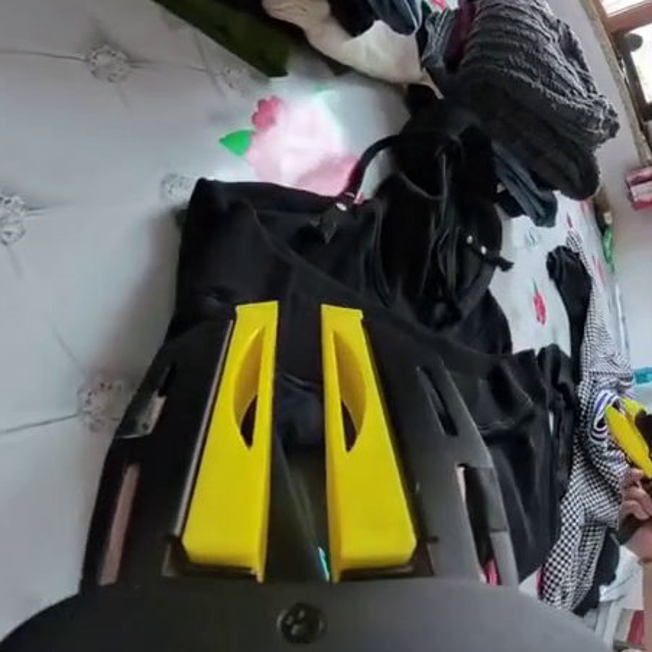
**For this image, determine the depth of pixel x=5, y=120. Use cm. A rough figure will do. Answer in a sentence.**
The depth of pixel x=5, y=120 is 21 centimetres.

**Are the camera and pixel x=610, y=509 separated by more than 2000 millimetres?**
No.

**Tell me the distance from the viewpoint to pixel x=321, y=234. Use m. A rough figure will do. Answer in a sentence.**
The distance from the camera to pixel x=321, y=234 is 0.37 metres.

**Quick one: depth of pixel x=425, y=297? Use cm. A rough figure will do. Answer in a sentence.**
Pixel x=425, y=297 is at a depth of 50 centimetres.

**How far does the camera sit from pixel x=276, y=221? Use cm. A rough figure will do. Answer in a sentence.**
Pixel x=276, y=221 sits 35 centimetres from the camera.

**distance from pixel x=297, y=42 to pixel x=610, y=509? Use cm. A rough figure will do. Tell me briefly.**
Straight-line distance, pixel x=297, y=42 to pixel x=610, y=509: 124 centimetres.

